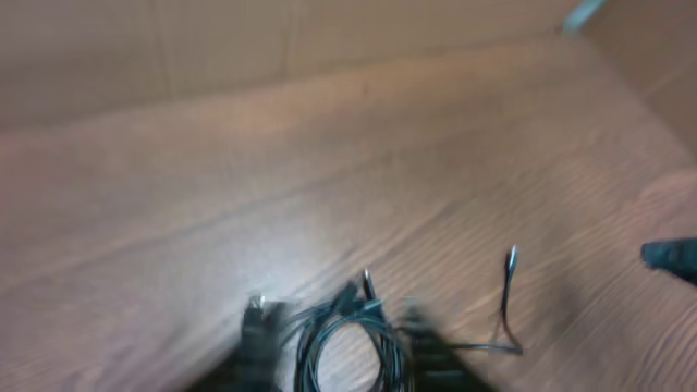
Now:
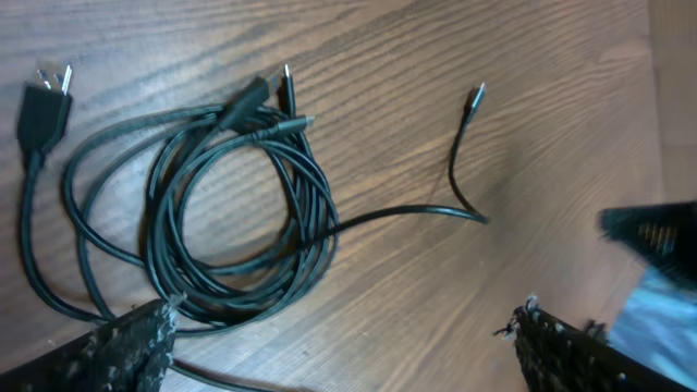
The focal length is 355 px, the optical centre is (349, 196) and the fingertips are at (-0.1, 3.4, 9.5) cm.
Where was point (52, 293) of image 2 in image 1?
out of view
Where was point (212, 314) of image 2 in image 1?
out of view
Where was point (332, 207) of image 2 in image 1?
[408, 358]
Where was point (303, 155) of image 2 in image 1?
[383, 324]
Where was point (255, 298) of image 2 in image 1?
out of view
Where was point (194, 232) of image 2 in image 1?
[323, 382]
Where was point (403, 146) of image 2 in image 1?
[459, 306]
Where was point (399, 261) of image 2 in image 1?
out of view
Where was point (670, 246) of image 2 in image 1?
out of view
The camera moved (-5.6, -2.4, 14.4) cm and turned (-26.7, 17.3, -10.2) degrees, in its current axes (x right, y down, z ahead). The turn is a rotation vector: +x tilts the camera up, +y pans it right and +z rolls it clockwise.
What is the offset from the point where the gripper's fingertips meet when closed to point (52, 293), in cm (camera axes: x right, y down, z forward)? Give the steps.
In image 1: out of view, so can't triangulate
Estimated depth ≈ 16.8 cm
Right of the camera ≈ -14.2 cm
Down from the camera ≈ 4.7 cm
Offset = (right, down, depth) - fingertips = (-14.2, 4.7, 16.8) - (-0.1, 3.4, 9.5) = (-14.1, 1.3, 7.3) cm
Would the fingertips close on that exact spot? no
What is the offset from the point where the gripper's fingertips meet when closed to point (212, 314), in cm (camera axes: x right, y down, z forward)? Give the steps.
In image 1: out of view, so can't triangulate
Estimated depth ≈ 20.9 cm
Right of the camera = (x - centre x) × depth / focal length = (212 - 349) × 20.9 / 355 = -8.1 cm
Down from the camera = (y - centre y) × depth / focal length = (314 - 196) × 20.9 / 355 = 6.9 cm
Offset = (right, down, depth) - fingertips = (-8.1, 6.9, 20.9) - (-0.1, 3.4, 9.5) = (-8.0, 3.5, 11.4) cm
Would the fingertips close on that exact spot? no
